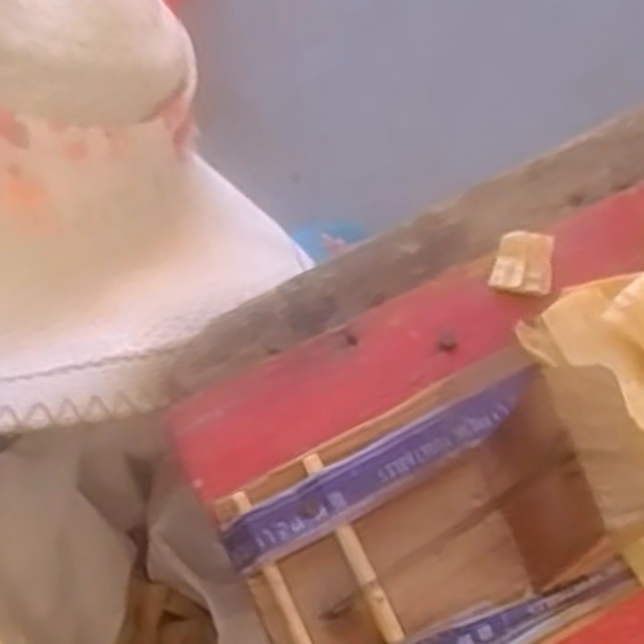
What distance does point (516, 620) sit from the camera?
0.873 ft

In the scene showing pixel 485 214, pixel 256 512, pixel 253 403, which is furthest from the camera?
pixel 485 214

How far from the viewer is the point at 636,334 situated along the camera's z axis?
28.2 cm

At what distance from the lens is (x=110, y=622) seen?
1.404ft

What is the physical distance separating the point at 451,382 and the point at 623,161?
12.5cm

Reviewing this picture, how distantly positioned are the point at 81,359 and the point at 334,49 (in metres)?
0.661

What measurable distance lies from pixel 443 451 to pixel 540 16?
78.4 centimetres

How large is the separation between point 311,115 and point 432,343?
625 mm

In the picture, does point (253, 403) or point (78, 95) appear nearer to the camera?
point (253, 403)

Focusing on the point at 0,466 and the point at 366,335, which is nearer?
the point at 366,335

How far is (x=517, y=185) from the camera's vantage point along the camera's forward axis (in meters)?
0.361

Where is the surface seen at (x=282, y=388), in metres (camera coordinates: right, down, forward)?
(-0.013, 0.023, 0.323)

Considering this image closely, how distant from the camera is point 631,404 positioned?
0.272m

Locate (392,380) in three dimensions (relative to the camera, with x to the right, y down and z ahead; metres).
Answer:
(0.024, 0.020, 0.322)

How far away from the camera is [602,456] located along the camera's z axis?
0.708 ft

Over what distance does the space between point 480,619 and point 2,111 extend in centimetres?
23.4

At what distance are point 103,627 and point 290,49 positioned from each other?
2.094 feet

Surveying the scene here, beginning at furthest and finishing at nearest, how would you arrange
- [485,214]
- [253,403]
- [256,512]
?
[485,214] → [253,403] → [256,512]

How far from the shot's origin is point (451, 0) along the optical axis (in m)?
0.971

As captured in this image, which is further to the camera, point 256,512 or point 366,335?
point 366,335

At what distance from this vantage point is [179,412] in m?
0.320

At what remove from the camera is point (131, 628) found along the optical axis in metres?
0.468

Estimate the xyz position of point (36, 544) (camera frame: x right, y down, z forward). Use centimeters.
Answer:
(-12.0, 9.4, 39.9)
